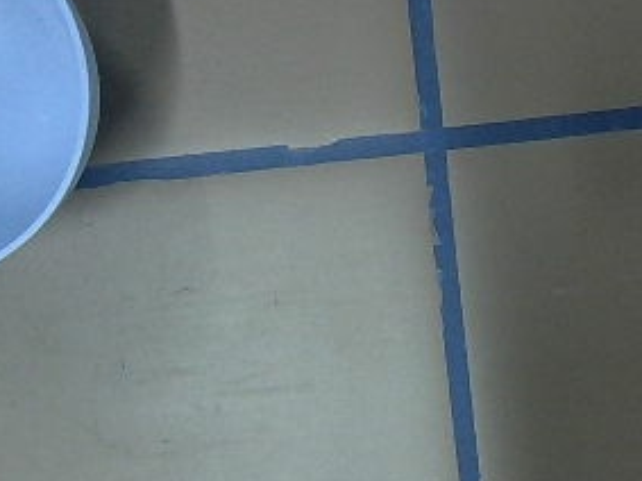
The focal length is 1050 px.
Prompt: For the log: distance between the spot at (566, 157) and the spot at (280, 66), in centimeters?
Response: 13.1

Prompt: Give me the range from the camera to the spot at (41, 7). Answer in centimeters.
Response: 45.9

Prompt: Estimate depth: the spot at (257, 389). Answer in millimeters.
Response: 488

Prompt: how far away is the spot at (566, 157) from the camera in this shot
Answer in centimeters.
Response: 45.9

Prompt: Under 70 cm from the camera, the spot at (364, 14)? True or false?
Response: true

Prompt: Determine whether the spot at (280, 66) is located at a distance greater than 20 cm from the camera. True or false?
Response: true

